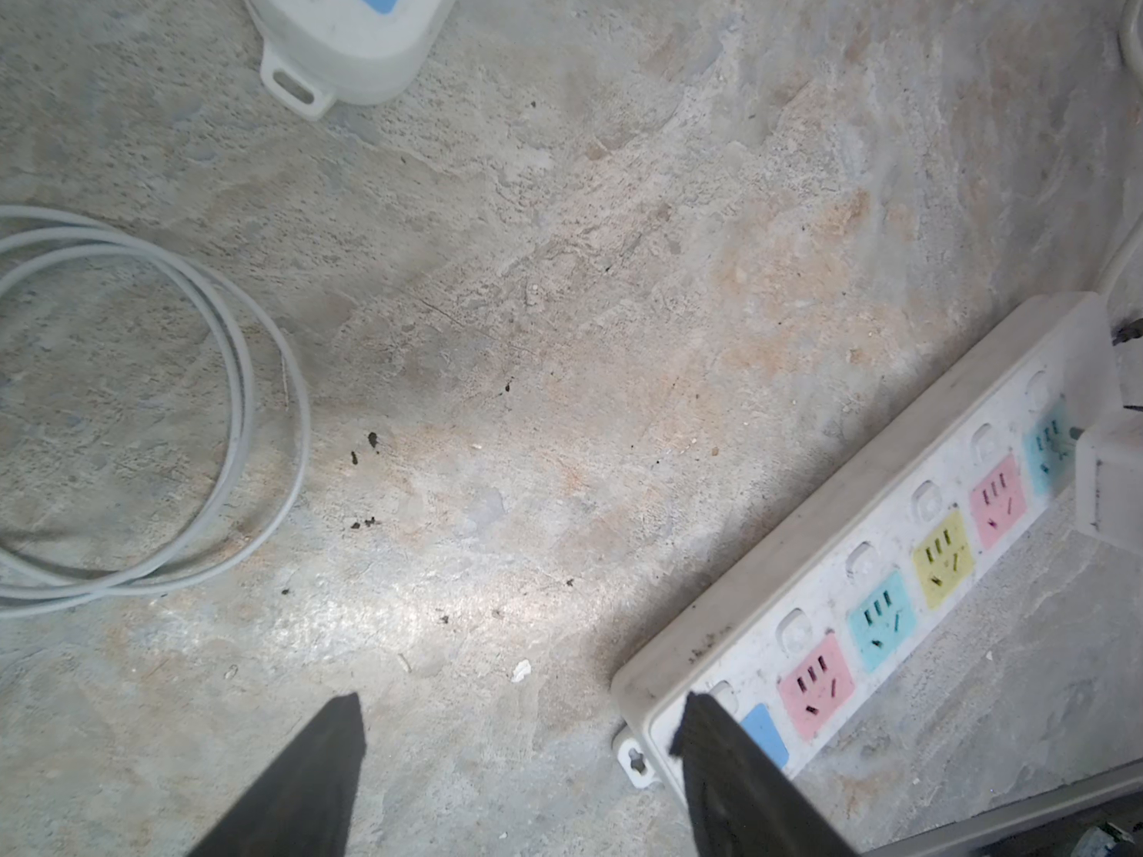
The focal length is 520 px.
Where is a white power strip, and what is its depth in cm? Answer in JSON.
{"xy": [791, 640], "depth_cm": 21.0}
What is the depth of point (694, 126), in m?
0.197
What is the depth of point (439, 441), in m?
0.179
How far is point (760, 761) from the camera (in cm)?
7.4
